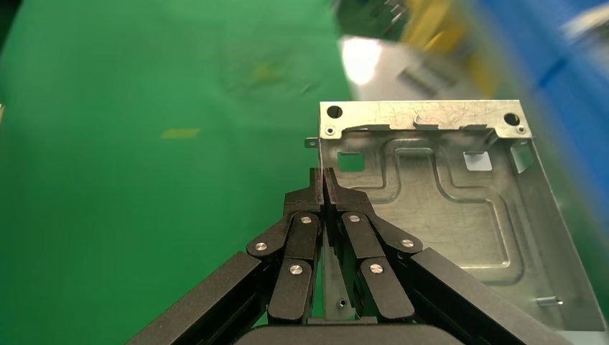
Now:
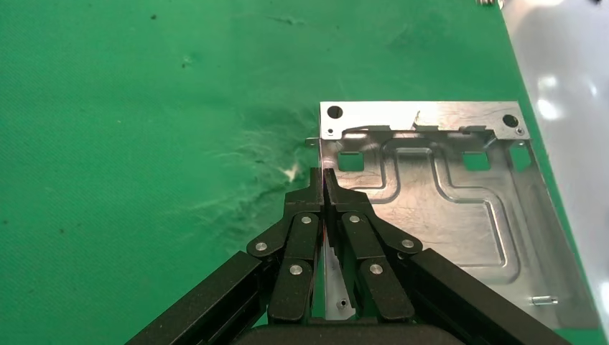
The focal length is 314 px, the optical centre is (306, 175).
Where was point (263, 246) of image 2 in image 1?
on the gripper
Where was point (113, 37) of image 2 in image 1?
[170, 258]
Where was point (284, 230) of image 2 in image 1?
on the gripper
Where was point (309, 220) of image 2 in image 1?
on the gripper
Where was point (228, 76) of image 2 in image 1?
hidden
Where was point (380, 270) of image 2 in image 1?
on the gripper
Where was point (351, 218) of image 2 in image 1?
on the gripper
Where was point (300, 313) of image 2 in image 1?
on the gripper
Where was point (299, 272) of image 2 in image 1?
on the gripper
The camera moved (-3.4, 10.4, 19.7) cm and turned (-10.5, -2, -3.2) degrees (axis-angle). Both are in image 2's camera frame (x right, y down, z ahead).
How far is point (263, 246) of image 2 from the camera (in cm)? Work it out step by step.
Same point in image 1: it moves with the camera, so can't triangulate
Depth by eye ≈ 10.0 cm
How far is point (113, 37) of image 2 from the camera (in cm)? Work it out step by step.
Same point in image 1: (170, 258)
Lens distortion: small
Corrected for the turn = (170, 258) rotated by (10.5, 2, 3.2) degrees = (184, 191)
Disparity in y = 191 - 37 = 154 px
Pixels from centre = 191 - 175 = 16 px
Depth = (focal length × move down - pixels from centre × move ahead) / disparity = (314 × 10.4 - 16 × 19.7) / 154 = (3265.6 - 315.2) / 154 = 2950.4 / 154 = 19.2 cm
